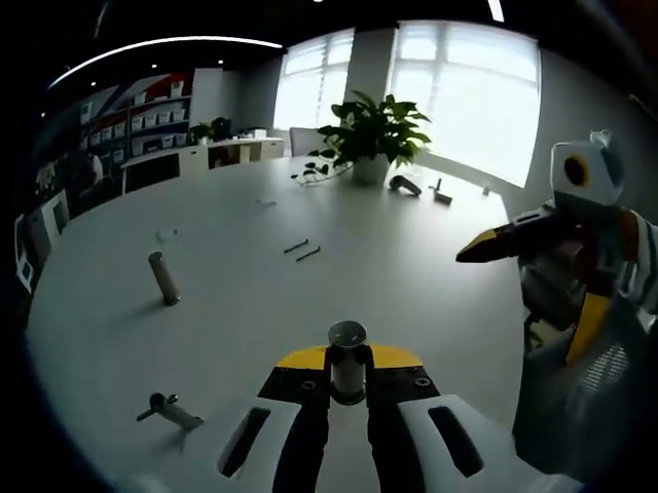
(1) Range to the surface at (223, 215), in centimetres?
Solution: 42 centimetres
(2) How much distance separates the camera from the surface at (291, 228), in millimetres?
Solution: 404 millimetres
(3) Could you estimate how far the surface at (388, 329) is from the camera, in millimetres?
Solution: 229 millimetres
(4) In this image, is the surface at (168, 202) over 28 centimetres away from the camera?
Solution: yes
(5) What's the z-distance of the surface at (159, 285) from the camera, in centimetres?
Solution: 18 centimetres
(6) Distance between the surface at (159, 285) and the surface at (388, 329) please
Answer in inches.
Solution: 11 inches
